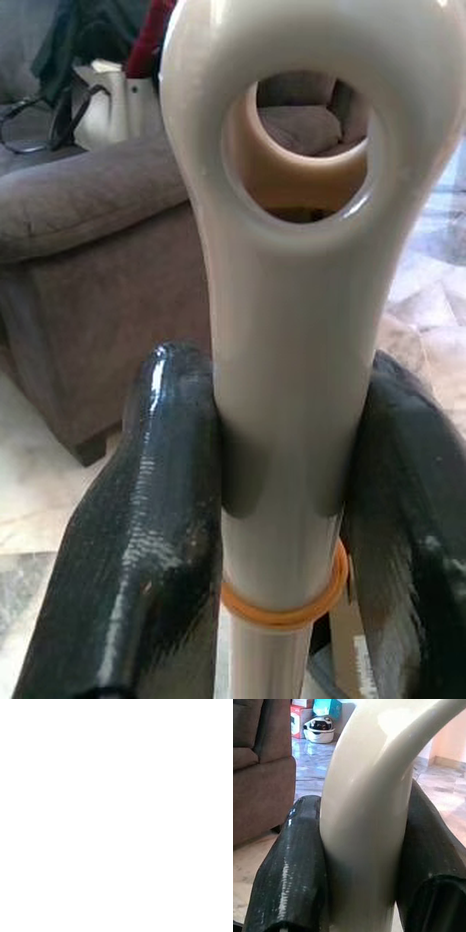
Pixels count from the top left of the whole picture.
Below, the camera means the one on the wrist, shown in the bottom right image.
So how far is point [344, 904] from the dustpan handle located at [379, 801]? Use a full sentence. Taking depth into account, point [344, 904] and the dustpan handle located at [379, 801] are 3.1 cm apart.
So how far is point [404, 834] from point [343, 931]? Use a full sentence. Taking depth into account, point [404, 834] and point [343, 931] are 3.5 cm apart.
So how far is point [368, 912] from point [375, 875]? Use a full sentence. Taking depth into account, point [368, 912] and point [375, 875] are 1.4 cm apart.
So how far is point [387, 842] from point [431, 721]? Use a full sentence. Taking depth into account, point [387, 842] and point [431, 721] are 3.8 cm apart.
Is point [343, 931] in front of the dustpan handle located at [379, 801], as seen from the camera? no
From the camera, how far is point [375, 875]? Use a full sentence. The camera sees point [375, 875] at a depth of 6.7 cm.
